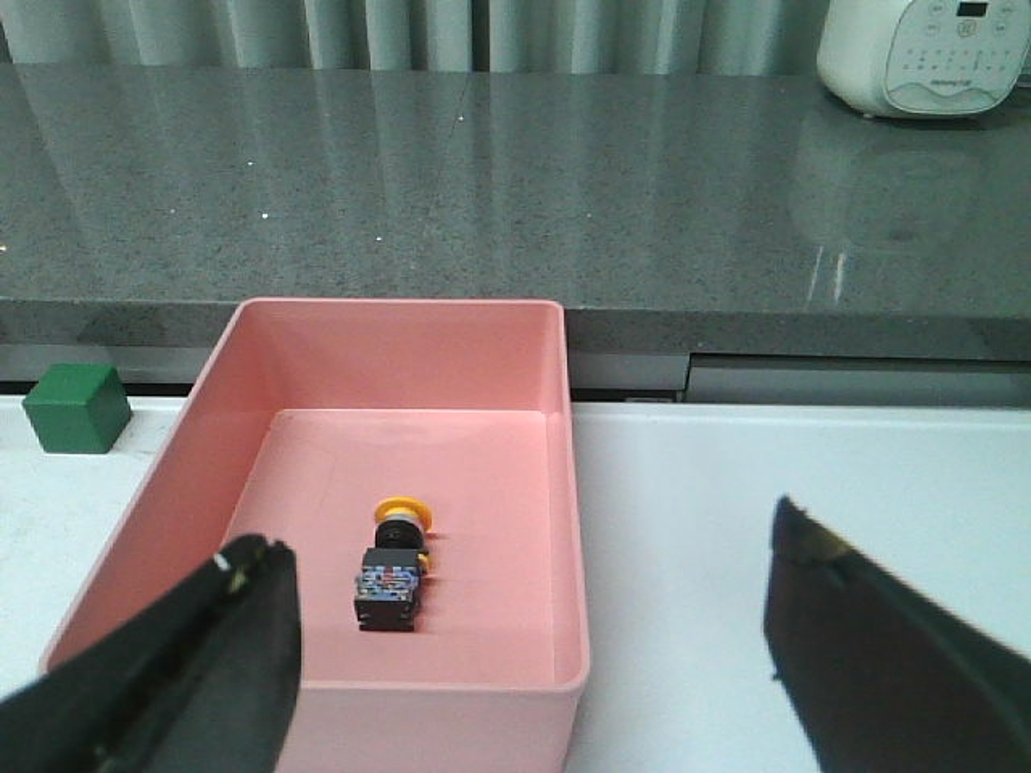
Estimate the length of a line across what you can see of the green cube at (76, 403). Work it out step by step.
Actual size ≈ 6.7 cm
Edge pixels: (76, 364), (76, 453)
Apparent size = 453 − 364 = 89 px
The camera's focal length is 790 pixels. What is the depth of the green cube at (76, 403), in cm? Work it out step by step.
Depth = focal length × actual size / apparent size = 790 × 6.7 / 89 = 59.5 cm
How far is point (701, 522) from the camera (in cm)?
55.4
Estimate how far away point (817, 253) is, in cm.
67.4
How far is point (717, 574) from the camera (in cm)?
51.7
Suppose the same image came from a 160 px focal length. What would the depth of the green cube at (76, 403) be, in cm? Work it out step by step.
Depth = focal length × actual size / apparent size = 160 × 6.7 / 89 = 12.0 cm
